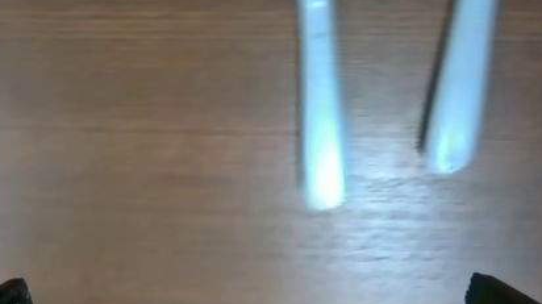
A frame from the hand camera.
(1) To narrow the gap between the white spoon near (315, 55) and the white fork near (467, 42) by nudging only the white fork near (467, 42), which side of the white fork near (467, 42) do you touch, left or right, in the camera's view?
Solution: Right
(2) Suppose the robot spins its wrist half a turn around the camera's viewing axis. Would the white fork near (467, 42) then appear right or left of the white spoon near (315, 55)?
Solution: Left
